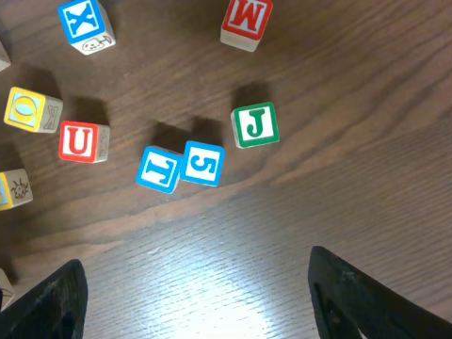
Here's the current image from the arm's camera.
To swap the red-framed neighbour cube at (x=83, y=137) and the butterfly cube at (x=1, y=188), which way should someone at the camera slide the butterfly cube at (x=1, y=188), left or right? Answer: right
A cursor meant for the butterfly cube at (x=1, y=188) was placed on the red-framed neighbour cube at (x=83, y=137) by mistake. Which direction, as seen in this photo, corrects it: right or left? Answer: left
